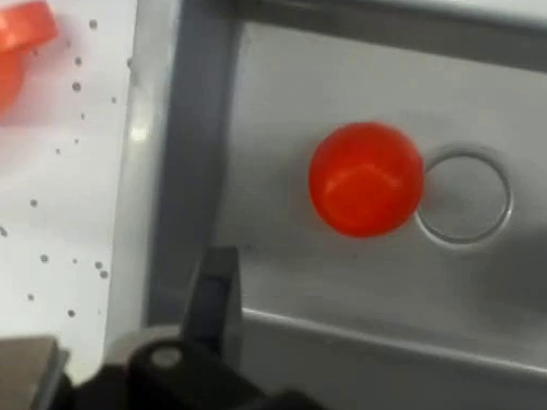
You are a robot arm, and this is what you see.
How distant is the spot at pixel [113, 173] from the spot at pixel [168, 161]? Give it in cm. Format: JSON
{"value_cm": 2.0}
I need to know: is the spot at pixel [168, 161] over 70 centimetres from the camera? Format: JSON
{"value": false}
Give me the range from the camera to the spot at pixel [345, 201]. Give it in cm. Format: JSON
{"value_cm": 28.6}
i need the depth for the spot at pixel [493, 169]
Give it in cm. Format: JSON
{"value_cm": 31.5}
